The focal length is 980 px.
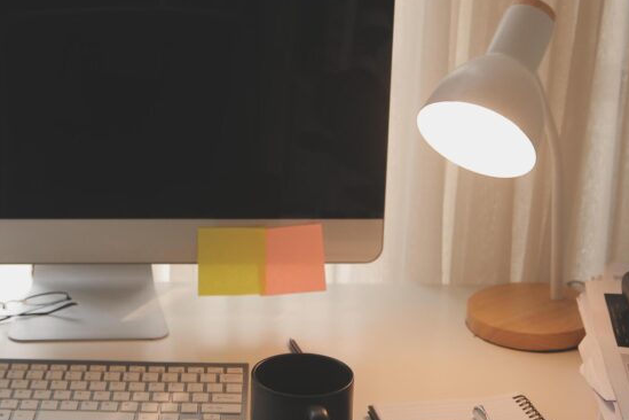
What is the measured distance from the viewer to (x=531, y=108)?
104 centimetres

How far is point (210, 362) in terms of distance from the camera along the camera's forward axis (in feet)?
3.52

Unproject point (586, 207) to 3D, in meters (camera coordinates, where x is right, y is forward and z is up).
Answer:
(0.40, 1.46, 0.00)

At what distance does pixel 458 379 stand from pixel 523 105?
1.01ft

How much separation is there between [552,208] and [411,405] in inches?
14.3

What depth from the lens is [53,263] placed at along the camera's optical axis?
3.66 ft

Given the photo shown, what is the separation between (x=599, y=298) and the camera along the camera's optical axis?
1.12 metres

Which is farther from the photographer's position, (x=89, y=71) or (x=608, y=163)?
(x=608, y=163)

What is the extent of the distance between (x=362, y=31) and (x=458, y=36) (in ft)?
1.09

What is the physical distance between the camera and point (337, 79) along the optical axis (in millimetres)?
1105

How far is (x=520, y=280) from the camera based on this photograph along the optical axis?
1464 millimetres

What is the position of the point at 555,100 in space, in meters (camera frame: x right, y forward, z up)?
(0.34, 1.40, 0.16)

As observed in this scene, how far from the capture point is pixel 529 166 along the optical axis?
1111 mm

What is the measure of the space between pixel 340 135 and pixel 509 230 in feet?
1.38

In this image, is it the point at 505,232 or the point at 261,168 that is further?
the point at 505,232

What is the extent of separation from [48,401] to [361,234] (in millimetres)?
399

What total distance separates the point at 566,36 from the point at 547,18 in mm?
294

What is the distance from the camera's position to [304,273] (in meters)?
1.13

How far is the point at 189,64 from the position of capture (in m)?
1.07

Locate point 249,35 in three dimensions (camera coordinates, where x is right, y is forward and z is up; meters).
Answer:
(-0.07, 1.08, 0.19)

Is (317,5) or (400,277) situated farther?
(400,277)
